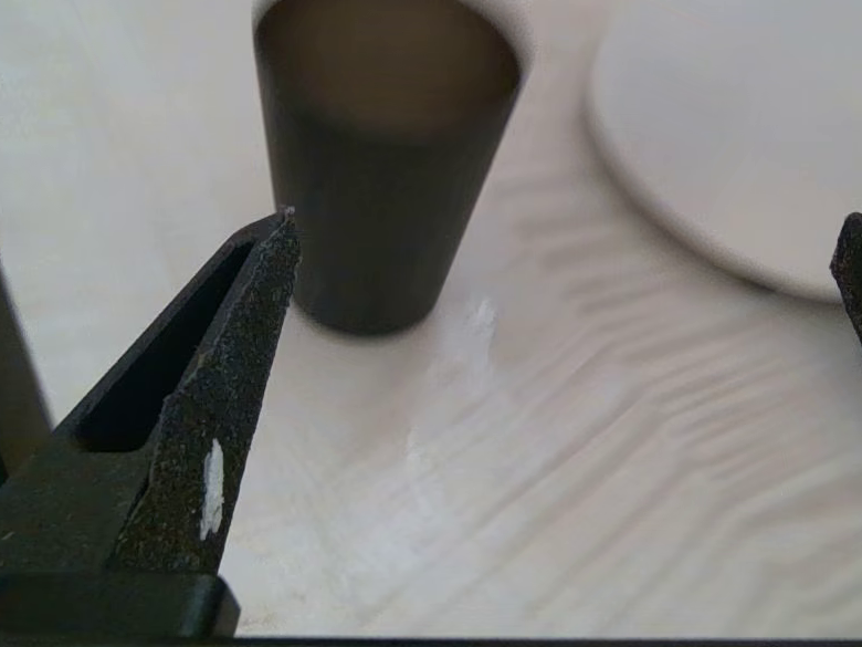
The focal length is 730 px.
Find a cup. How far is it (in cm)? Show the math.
Position in the image: (388, 64)
Edge pixels: (269, 162), (503, 131)
Apparent span = sqrt((503 - 269)**2 + (162 - 131)**2) = 236 px
Physical span ~ 7.3 cm
Distance = focal length * physical span / apparent span = 730 * 7.3 / 236 = 22.6 cm
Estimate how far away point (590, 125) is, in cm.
40.5
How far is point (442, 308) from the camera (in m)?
0.304
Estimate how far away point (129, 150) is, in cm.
32.2
